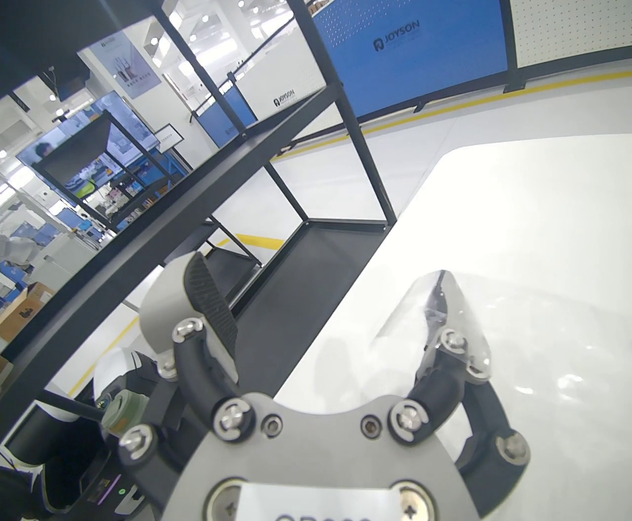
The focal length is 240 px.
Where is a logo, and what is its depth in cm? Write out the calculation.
Position in the image: (380, 42)
Endpoints: (374, 47), (420, 24)
Apparent size = sqrt((420 - 374)^2 + (47 - 24)^2) = 51 px
Actual size: about 37.9 cm
Distance = focal length * actual size / apparent size = 240 * 37.9 / 51 = 178.4 cm
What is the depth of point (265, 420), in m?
0.061
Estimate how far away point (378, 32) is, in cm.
176.9
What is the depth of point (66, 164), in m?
0.889
